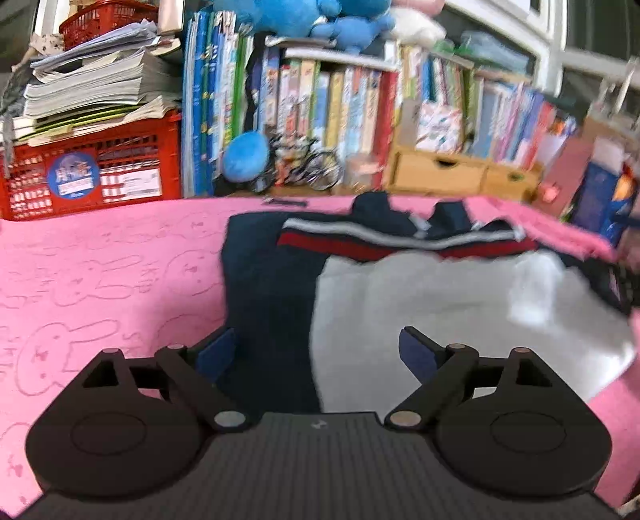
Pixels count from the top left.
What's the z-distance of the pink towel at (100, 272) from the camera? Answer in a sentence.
Relative to the camera, the pink towel at (100, 272) sits at a depth of 23.9 centimeters.
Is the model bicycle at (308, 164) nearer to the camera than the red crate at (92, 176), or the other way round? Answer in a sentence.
Between the red crate at (92, 176) and the model bicycle at (308, 164), the one closer to the camera is the red crate.
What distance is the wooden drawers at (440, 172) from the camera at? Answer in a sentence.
By my estimate, the wooden drawers at (440, 172) are 53.0 centimeters from the camera.
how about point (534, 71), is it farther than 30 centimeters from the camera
yes
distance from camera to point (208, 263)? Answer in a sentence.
The distance from the camera to point (208, 263) is 27.7 centimeters.
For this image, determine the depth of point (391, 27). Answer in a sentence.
In this image, the depth of point (391, 27) is roughly 39.2 centimeters.
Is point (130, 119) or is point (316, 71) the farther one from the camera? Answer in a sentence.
Of point (130, 119) and point (316, 71), the one sitting further away is point (316, 71).
